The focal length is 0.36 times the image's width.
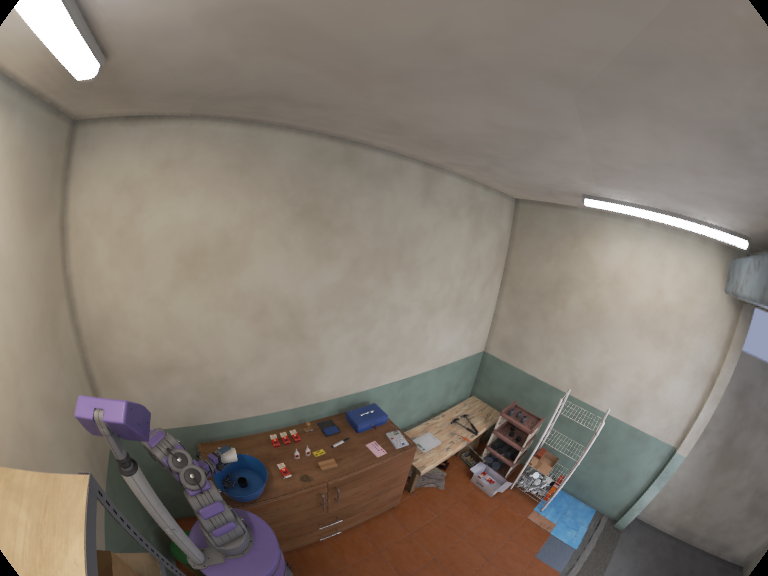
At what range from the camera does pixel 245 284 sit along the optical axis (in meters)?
1.24

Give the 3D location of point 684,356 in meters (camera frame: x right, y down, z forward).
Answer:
(2.257, 0.514, 1.178)

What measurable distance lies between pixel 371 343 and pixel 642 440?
8.078 feet

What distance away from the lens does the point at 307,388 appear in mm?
1624

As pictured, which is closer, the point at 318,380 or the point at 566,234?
the point at 318,380

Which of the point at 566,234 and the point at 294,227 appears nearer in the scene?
the point at 294,227

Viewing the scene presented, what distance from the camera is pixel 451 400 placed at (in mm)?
2728

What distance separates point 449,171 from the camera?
1807 mm

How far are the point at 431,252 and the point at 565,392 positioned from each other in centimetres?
177.7

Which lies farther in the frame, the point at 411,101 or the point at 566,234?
the point at 566,234

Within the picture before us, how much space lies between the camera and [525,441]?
197.3 cm

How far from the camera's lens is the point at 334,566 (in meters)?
1.23

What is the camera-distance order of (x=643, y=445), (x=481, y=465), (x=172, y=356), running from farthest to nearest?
(x=481, y=465) → (x=643, y=445) → (x=172, y=356)

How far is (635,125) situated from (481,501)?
2.78m

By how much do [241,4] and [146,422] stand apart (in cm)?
82.8

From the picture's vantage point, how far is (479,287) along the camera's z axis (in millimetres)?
2402

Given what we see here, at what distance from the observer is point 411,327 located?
2013mm

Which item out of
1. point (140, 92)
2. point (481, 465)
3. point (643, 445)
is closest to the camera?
point (140, 92)

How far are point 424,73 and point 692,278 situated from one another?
2276 mm

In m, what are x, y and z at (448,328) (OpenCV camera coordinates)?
(0.541, 0.340, 2.292)

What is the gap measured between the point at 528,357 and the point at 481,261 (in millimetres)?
1044

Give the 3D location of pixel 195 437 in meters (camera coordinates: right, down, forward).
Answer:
(-1.118, 0.886, 1.232)

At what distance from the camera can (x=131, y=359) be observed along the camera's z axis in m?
0.94
